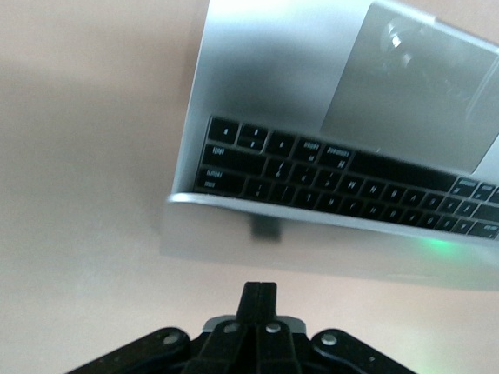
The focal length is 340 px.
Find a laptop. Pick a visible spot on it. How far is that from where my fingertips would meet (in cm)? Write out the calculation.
Where the fingertips would meet: at (259, 302), depth ~ 16.4 cm
Laptop: at (349, 115), depth ~ 22.1 cm
Forward = object depth - fingertip depth = 22.1 - 16.4 = 5.7 cm
Right of the fingertips ~ 5.5 cm
Down from the fingertips ~ -10.1 cm
Straight-line distance = sqrt(forward**2 + right**2 + down**2) = sqrt(5.7**2 + 5.5**2 + (-10.1)**2) = 12.8 cm
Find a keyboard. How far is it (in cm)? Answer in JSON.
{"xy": [249, 162], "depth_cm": 22.7}
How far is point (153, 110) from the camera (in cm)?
20.3
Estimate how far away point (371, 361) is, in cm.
9.8
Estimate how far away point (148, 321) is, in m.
0.30
